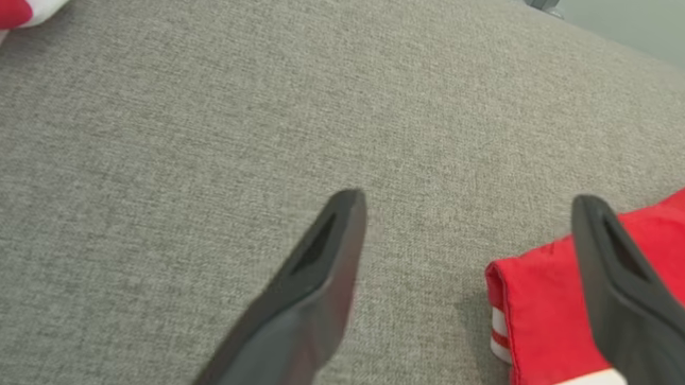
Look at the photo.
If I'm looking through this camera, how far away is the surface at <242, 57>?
around 22.4 centimetres
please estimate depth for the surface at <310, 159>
around 20.0 centimetres
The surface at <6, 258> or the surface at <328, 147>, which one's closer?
the surface at <6, 258>
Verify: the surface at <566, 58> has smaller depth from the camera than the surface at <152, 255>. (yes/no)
no
